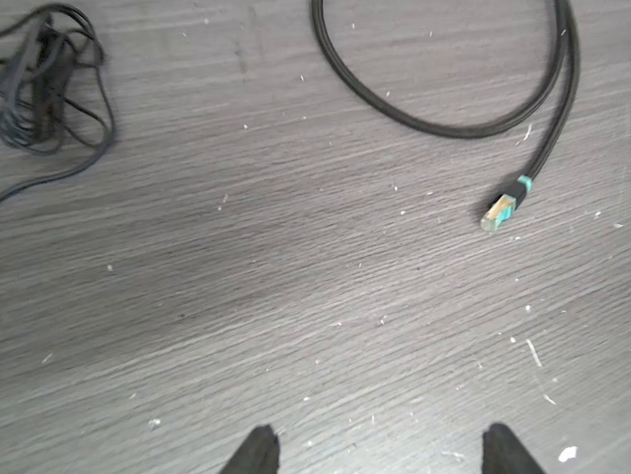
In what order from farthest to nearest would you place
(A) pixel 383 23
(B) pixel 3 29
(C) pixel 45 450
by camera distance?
(A) pixel 383 23
(B) pixel 3 29
(C) pixel 45 450

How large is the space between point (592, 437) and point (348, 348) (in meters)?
0.162

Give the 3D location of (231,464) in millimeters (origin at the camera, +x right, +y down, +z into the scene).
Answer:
(-15, 41, 82)

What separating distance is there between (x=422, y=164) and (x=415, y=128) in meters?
0.022

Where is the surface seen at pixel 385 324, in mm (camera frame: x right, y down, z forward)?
(41, 45, 220)

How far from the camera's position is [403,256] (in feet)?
0.747

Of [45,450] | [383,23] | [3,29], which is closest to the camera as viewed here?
[45,450]

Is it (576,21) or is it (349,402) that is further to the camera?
(576,21)

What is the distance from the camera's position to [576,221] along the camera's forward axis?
24.7 cm

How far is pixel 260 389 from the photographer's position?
20.7cm

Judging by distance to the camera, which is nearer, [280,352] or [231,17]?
[280,352]

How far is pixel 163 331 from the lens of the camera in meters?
0.207

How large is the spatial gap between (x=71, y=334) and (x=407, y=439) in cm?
17.1

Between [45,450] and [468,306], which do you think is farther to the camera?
[468,306]

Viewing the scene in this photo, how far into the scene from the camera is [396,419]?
21.2cm

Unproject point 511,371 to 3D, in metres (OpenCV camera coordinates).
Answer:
(0.118, 0.075, 0.224)

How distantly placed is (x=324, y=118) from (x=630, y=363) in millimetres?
247

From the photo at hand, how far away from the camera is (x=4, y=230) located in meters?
0.206

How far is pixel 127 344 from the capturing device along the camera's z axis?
0.669ft

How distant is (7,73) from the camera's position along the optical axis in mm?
194

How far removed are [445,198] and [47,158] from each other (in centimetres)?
21.2

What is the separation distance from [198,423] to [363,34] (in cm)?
22.6

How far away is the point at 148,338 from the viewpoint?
0.205 m
